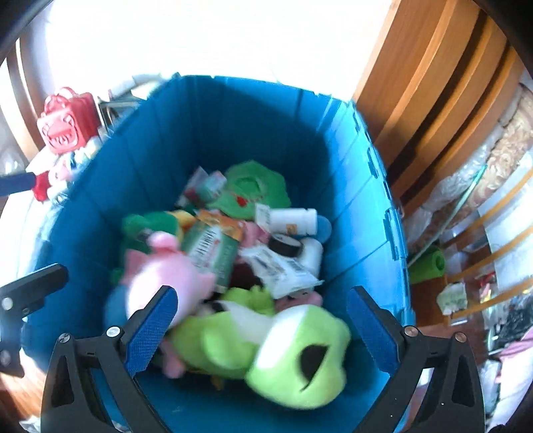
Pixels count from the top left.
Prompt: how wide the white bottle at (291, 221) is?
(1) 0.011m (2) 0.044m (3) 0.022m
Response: 2

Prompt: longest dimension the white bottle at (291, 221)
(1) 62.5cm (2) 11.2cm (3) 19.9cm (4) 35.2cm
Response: 2

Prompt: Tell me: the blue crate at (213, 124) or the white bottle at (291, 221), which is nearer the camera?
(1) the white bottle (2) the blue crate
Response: 1

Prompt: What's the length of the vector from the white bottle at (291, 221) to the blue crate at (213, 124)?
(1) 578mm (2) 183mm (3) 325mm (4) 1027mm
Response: 3

